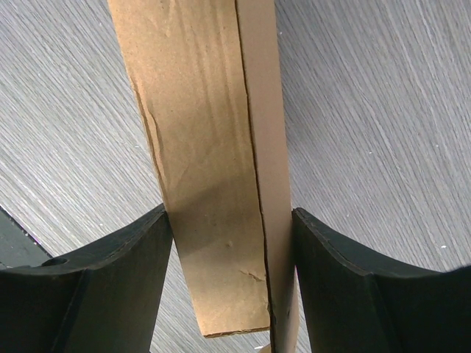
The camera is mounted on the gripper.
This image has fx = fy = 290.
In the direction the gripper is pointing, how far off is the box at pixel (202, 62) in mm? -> Looks like 15 millimeters.
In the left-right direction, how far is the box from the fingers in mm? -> That's 10 millimeters left.
